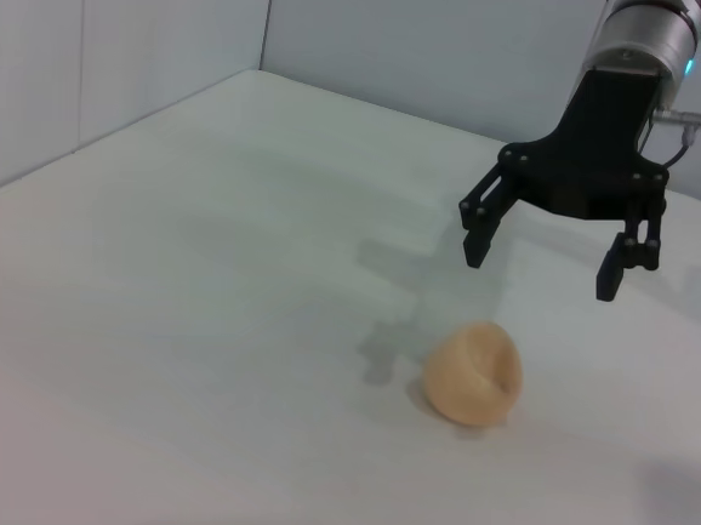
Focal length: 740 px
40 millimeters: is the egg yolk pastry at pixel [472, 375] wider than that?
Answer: yes
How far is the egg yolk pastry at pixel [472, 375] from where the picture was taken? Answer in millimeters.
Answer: 428 millimeters
